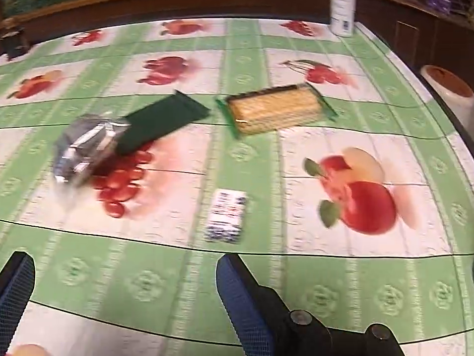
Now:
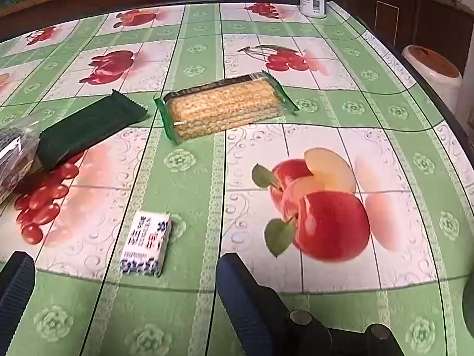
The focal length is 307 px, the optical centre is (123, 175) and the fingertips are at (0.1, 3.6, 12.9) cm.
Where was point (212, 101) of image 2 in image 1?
[267, 104]
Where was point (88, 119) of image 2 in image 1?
[156, 114]
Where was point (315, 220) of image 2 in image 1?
[355, 202]
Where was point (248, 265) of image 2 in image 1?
[307, 235]
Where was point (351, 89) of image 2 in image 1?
[377, 101]
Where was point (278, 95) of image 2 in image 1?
[320, 103]
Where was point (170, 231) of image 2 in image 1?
[244, 206]
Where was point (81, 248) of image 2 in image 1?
[165, 221]
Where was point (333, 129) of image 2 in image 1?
[364, 134]
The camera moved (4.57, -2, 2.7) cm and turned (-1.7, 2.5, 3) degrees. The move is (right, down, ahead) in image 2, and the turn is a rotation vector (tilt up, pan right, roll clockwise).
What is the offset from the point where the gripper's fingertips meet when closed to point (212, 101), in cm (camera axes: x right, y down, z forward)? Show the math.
Same point in image 1: (267, 104)
Lens distortion: too large to triangulate
Depth ≈ 22.1 cm
Right of the camera ≈ 6.7 cm
Down from the camera ≈ -5.6 cm
From the fingertips = (right, down, depth) − fingertips = (6.7, -5.6, 22.1) − (0.1, 3.6, 12.9) = (6.6, -9.2, 9.2) cm
Between the fingers? no
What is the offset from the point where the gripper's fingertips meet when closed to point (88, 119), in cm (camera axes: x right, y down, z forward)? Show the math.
Same point in image 1: (156, 114)
Lens distortion: small
Corrected for the turn = (156, 114) rotated by (1.7, -2.5, -3) degrees = (139, 103)
Disparity in x = 139 − 88 = 51 px
Pixels from centre = 139 − 123 = 16 px
Depth = (focal length × move right − pixels from centre × move ahead) ÷ disparity = (307 × 4.57 − 16 × 2.7) ÷ 51 = (1402.99 − 43.2) ÷ 51 = 1359.79 ÷ 51 = 26.7 cm
Right of the camera = (x − centre x) × depth ÷ focal length = (88 − 123) × 26.7 ÷ 307 = -3.0 cm
Down from the camera = (y − centre y) × depth ÷ focal length = (119 − 175) × 26.7 ÷ 307 = -4.9 cm
From the fingertips = (right, down, depth) − fingertips = (-3.0, -4.9, 26.7) − (0.1, 3.6, 12.9) = (-3.1, -8.5, 13.8) cm
Between the fingers? no
